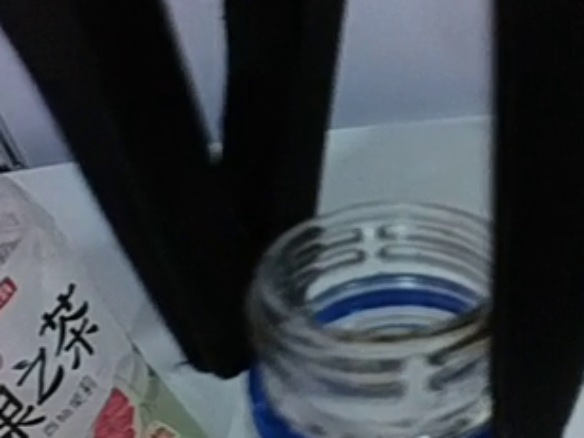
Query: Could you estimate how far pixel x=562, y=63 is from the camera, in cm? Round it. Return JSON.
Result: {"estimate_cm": 3}
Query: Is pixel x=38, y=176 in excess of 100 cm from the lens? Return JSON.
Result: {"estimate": false}
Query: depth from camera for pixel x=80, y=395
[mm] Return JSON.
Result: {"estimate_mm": 231}
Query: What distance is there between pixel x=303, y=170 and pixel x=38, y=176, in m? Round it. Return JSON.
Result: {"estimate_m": 0.57}
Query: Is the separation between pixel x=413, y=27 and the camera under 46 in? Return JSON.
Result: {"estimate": true}
